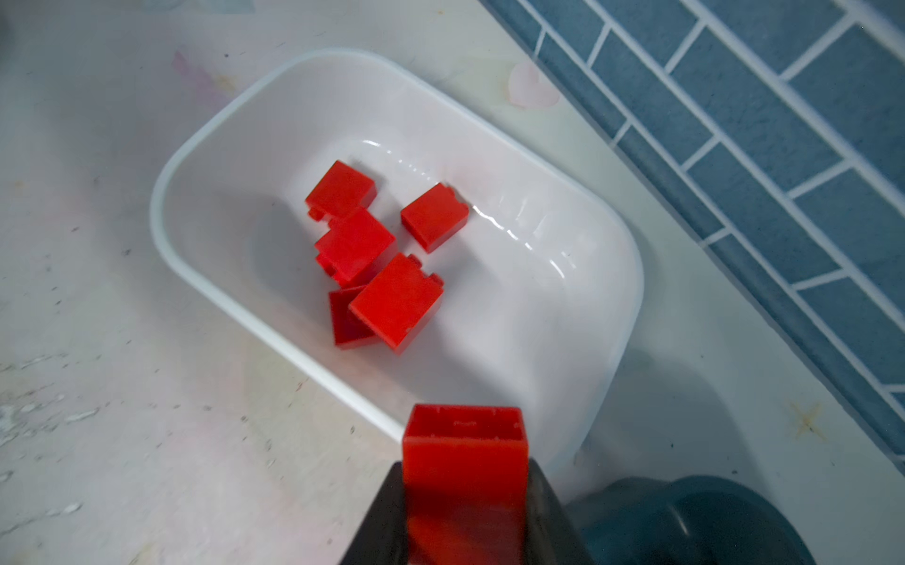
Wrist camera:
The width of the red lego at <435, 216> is 1.6 in.
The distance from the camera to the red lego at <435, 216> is 8.9 in.
